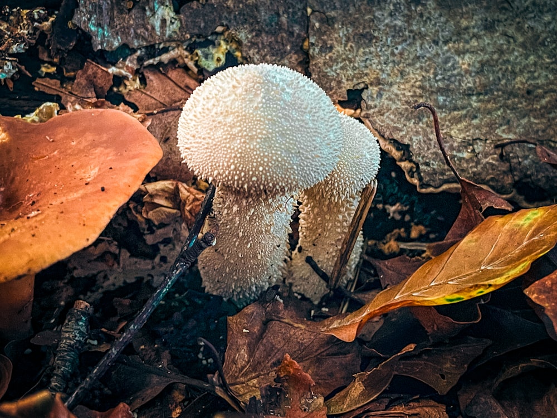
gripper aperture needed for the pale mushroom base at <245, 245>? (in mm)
24 millimetres
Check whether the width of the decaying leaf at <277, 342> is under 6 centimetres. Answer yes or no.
Yes
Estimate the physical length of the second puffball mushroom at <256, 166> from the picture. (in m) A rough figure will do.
0.06 metres
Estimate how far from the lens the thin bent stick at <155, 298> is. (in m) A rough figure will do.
0.15 metres
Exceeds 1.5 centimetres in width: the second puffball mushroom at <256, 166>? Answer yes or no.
Yes
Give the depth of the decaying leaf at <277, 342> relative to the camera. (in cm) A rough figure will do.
16 centimetres
